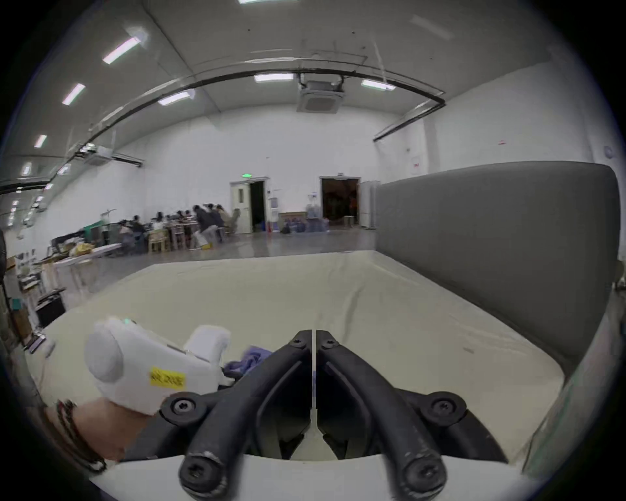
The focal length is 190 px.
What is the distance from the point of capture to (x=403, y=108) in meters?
5.735

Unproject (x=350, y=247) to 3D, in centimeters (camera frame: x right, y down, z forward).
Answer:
(81.4, -6.4, 398.9)

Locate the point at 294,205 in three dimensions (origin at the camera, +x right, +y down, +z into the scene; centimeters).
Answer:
(-70.5, -171.0, 694.6)

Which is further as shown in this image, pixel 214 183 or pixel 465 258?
pixel 214 183

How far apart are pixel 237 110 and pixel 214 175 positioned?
291.8 cm

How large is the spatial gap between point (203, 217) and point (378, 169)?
22.125 feet

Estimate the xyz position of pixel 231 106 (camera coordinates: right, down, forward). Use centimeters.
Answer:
(-320.5, -566.5, 540.4)

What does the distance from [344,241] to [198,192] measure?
19.488 ft

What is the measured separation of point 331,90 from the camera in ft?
9.478

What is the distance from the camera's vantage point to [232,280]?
92.3 centimetres

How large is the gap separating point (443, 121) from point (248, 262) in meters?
8.604

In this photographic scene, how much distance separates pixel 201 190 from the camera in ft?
20.477

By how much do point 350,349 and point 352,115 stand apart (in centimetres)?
848.1

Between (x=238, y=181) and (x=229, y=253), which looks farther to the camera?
(x=238, y=181)

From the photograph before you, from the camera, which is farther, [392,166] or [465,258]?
[392,166]

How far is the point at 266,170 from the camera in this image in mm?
6484

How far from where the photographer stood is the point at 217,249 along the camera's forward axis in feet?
14.115

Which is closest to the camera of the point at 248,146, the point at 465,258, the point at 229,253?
the point at 465,258

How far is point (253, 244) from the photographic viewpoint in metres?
4.741

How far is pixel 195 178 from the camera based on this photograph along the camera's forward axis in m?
6.076

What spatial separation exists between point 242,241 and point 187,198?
11.774 ft

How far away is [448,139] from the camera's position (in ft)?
16.764

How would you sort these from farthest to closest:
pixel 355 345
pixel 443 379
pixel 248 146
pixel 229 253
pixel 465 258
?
pixel 248 146, pixel 229 253, pixel 465 258, pixel 355 345, pixel 443 379
